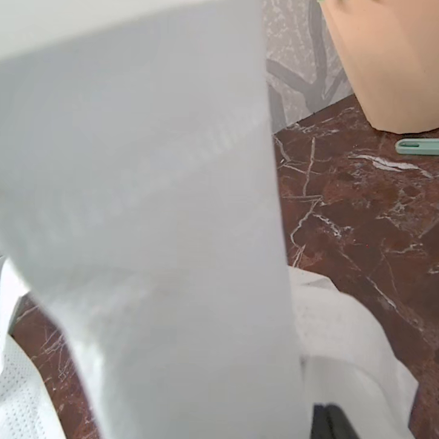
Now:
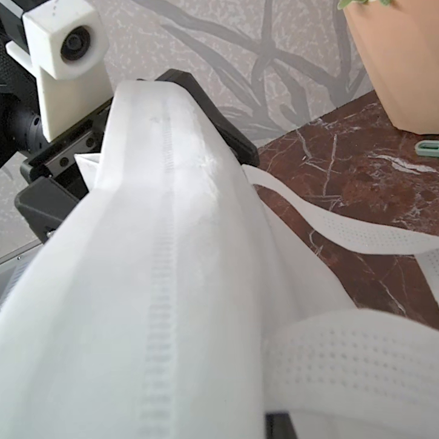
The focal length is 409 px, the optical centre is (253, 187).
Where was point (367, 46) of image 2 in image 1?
[347, 43]
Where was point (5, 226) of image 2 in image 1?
out of view
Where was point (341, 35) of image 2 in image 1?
[317, 41]
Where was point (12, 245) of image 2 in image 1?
out of view
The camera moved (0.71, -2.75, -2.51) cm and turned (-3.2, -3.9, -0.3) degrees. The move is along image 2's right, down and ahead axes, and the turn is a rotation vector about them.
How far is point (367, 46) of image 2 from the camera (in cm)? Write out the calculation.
In image 1: (347, 43)
Lens distortion: small, but non-square pixels can throw off triangulation
Depth by eye ≈ 49.3 cm
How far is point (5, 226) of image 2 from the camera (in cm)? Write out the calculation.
In image 1: out of view, so can't triangulate
Depth by eye ≈ 77.5 cm
